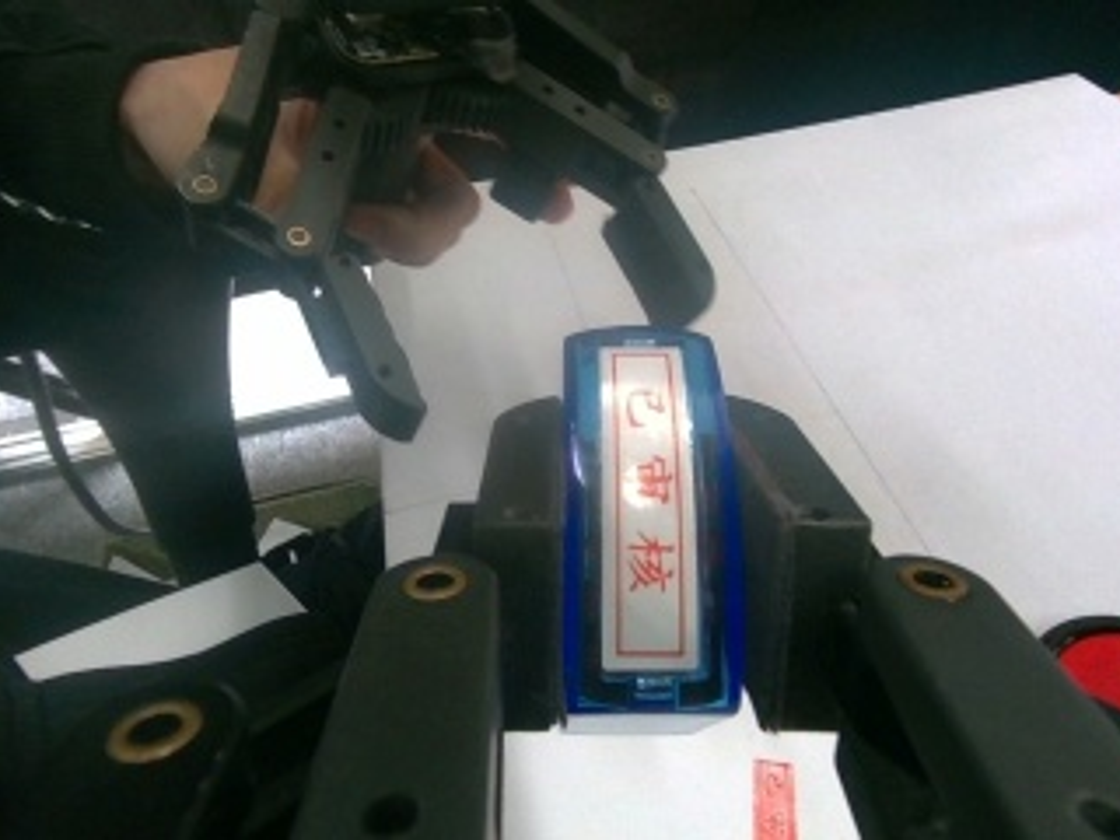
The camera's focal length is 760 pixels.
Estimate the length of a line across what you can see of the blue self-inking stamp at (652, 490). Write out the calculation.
Actual size: about 5.0 cm
Opposite edges: (652, 330), (652, 729)
Apparent size = 729 - 330 = 399 px
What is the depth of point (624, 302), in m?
0.40
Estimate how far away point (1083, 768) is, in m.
0.05
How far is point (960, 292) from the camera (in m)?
0.38
